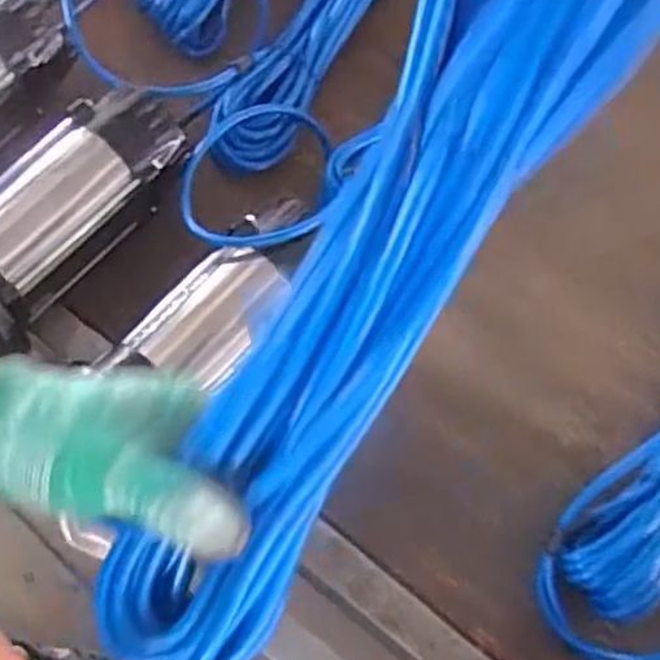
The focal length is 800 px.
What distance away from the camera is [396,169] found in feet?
1.048

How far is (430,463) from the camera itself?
708 mm

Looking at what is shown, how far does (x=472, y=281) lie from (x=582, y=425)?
1.913 ft

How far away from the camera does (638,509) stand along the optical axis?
63.2 centimetres

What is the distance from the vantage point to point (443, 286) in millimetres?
328

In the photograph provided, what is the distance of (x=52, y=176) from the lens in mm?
611

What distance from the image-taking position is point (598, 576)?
60.8 cm

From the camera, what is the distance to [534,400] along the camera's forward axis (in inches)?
27.96

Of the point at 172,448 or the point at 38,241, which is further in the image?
the point at 38,241

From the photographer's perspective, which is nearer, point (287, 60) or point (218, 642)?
point (218, 642)

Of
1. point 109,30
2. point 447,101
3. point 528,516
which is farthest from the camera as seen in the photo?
point 109,30

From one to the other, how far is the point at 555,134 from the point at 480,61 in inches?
1.54

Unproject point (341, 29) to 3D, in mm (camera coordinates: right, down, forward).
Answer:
(3, -266, 752)

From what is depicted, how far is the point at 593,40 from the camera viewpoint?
307 millimetres

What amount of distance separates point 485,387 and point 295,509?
41.3cm

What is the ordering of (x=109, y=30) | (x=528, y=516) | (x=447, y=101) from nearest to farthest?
(x=447, y=101), (x=528, y=516), (x=109, y=30)

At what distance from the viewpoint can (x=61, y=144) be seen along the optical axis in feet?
2.012

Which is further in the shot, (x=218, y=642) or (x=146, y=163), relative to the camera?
(x=146, y=163)

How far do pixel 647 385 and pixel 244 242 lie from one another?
36.1 centimetres

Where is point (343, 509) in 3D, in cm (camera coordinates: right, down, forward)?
(0.8, 16.0, 70.6)

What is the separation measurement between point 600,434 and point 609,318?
103mm

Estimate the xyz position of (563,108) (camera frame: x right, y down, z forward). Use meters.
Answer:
(0.080, -0.078, 0.315)
